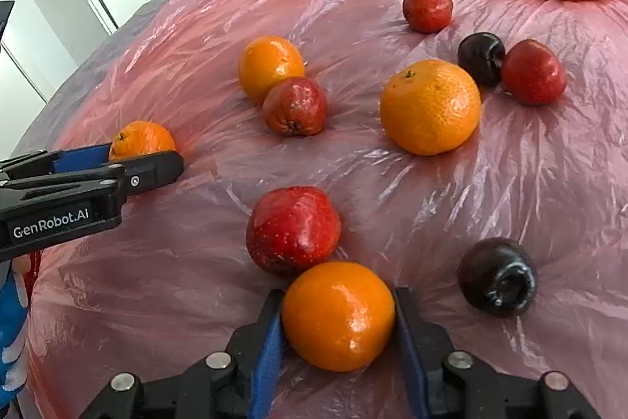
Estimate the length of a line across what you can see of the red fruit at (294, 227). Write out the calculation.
True size ≈ 3.4 cm
Edge pixels: (247, 251), (334, 207)
Size in pixels = √((334 − 247)² + (251 − 207)²) = 97 px
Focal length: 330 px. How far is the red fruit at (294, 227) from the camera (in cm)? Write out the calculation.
Distance from the camera = focal length × true size / size in pixels = 330 × 3.4 / 97 = 11.6 cm
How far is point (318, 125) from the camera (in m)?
0.15
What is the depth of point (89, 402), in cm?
10.3
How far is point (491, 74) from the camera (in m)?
0.14
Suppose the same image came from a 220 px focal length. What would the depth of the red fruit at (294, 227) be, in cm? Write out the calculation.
Distance from the camera = focal length × true size / size in pixels = 220 × 3.4 / 97 = 7.7 cm
